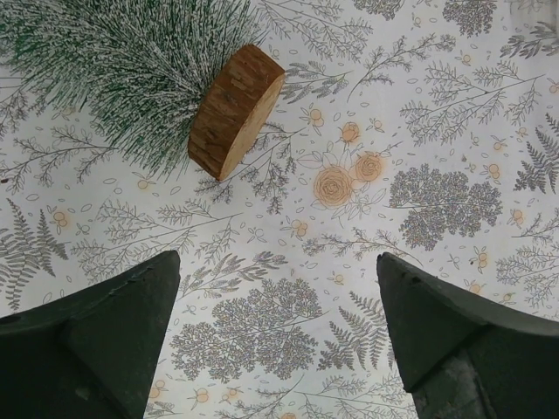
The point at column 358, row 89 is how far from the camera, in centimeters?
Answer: 33.2 centimeters
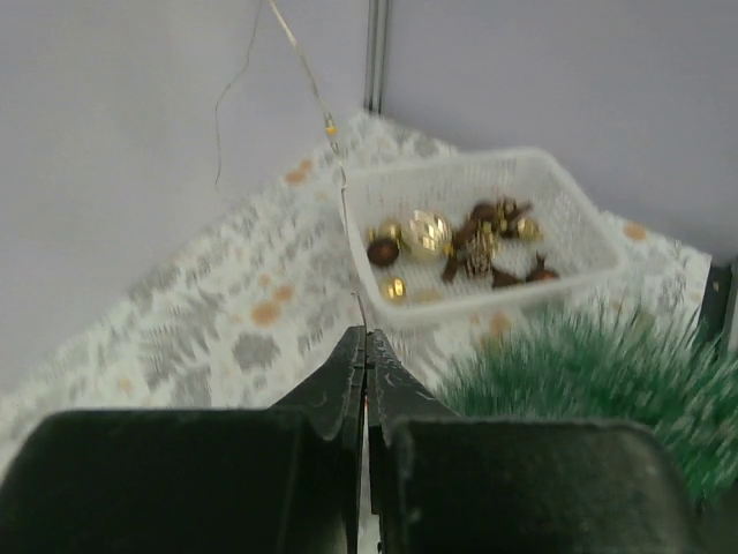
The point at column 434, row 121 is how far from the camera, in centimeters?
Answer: 90.9 centimeters
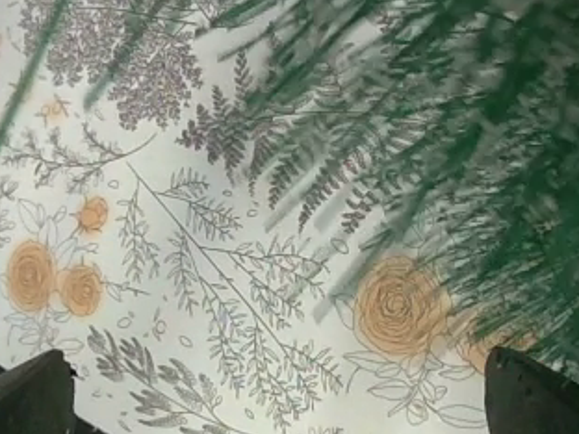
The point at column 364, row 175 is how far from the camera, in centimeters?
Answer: 29.9 centimeters
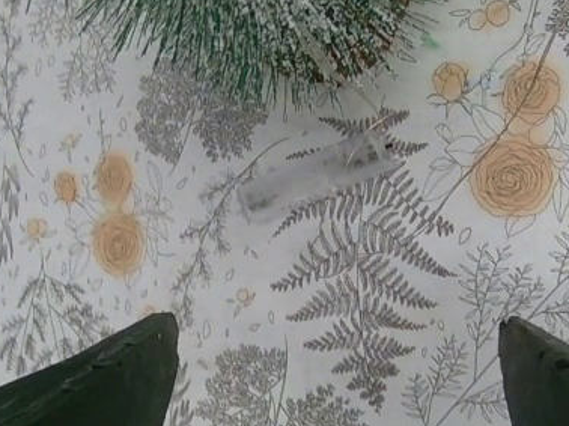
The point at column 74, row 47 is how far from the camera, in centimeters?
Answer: 39.8 centimeters
